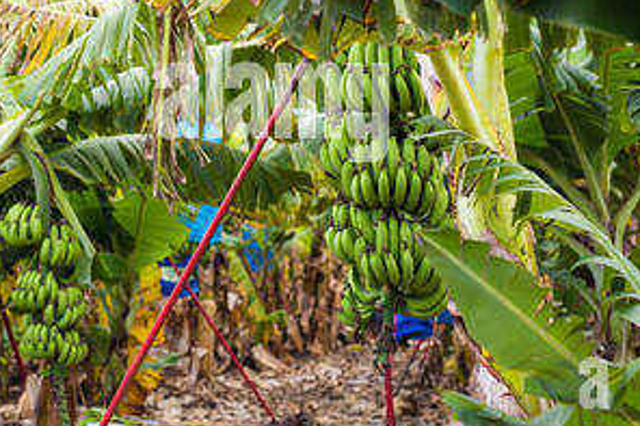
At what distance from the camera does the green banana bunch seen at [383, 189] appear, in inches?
I'd estimate 119.3 in.

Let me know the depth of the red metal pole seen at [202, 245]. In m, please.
Roughly 2.958 m from the viewpoint.

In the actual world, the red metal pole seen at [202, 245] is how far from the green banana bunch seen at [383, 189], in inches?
That's roughly 24.2 in.

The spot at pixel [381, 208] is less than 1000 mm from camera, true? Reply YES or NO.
NO

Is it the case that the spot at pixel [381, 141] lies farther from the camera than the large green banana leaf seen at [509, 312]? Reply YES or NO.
YES

